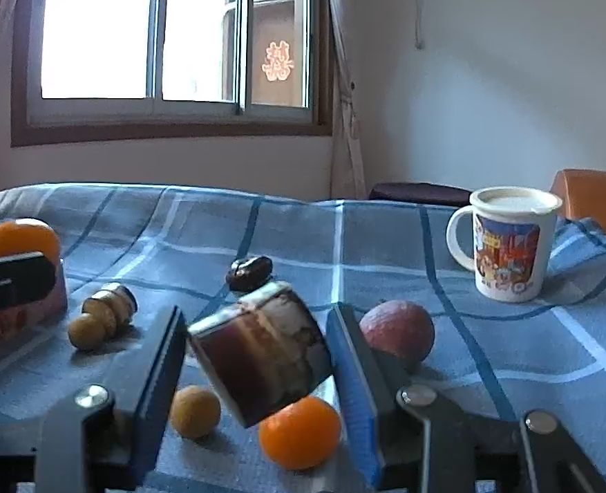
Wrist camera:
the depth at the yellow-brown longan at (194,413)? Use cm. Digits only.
19
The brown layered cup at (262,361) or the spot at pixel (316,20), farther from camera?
spot at pixel (316,20)
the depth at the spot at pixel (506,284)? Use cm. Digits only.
38
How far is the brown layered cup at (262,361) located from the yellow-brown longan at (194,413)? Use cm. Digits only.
11
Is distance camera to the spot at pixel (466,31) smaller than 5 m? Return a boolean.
True
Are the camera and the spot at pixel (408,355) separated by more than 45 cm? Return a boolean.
False
